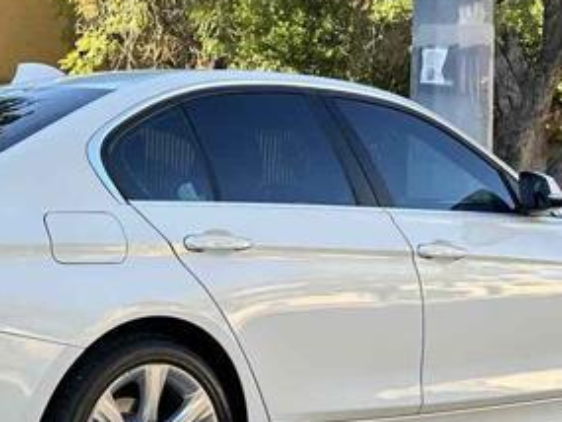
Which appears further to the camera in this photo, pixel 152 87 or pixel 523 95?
pixel 523 95

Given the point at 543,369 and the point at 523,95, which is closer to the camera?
the point at 543,369

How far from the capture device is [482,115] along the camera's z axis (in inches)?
335

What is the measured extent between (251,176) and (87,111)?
26.6 inches

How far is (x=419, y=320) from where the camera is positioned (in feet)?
16.1

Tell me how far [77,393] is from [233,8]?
12.4 m

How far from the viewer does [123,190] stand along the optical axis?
13.8ft

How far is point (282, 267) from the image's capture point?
446 cm

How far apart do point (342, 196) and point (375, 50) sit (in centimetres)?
1350

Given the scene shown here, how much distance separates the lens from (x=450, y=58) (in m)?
8.40

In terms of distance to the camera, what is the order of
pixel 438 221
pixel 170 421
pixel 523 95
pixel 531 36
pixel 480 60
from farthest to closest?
pixel 531 36 > pixel 523 95 > pixel 480 60 > pixel 438 221 > pixel 170 421

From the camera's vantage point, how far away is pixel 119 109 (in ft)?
14.3

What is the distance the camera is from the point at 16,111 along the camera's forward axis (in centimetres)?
449

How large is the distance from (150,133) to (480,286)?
5.14 feet

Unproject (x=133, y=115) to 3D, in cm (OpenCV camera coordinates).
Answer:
(-51, -33, 438)

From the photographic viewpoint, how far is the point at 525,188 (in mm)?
5601

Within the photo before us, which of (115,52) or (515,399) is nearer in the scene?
(515,399)

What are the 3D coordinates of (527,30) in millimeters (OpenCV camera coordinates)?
(3089, -2280, 16288)

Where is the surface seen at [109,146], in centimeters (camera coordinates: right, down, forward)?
(-58, -22, 425)

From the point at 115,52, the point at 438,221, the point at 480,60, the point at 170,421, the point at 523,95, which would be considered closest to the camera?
the point at 170,421

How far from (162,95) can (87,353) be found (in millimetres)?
1051

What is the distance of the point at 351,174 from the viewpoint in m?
4.96

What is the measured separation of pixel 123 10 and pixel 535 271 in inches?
555
